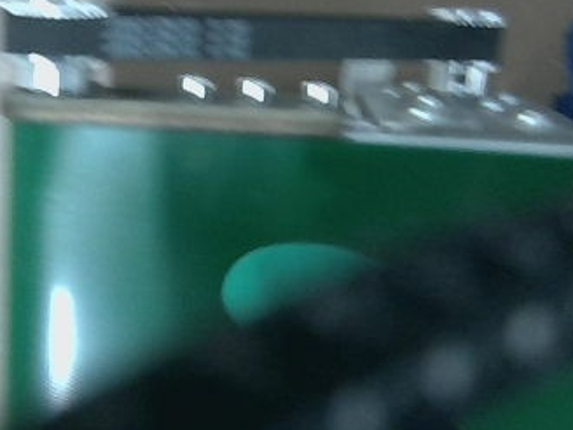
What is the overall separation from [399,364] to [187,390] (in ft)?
0.098

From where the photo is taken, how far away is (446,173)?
0.185 meters

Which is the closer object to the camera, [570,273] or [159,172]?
[570,273]

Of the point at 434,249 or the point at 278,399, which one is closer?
the point at 278,399

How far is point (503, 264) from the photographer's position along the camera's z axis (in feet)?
0.423

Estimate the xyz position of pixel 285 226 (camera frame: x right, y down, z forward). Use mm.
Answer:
(0, 3, 189)

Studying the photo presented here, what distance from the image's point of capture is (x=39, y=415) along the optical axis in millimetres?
203

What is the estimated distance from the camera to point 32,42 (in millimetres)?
177

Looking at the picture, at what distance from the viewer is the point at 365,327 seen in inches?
4.73

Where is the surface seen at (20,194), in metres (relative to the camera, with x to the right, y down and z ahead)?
(-0.062, -0.005, 0.186)

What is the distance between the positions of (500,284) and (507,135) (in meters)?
0.067

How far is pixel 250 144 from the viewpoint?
0.597 feet

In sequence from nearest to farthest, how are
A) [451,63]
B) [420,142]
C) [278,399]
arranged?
[278,399] → [420,142] → [451,63]

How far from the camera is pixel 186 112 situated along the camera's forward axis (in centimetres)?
18.1

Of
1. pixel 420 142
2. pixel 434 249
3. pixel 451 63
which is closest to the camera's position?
pixel 434 249

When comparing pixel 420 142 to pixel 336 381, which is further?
pixel 420 142

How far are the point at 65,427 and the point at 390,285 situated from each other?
5.1cm

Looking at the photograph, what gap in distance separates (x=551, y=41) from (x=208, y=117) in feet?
0.394

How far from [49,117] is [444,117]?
0.303ft

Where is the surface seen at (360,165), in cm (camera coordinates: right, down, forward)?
(1.7, -1.1, 18.4)

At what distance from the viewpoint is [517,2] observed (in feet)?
0.794

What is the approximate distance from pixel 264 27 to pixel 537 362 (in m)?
0.101

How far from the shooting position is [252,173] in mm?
184
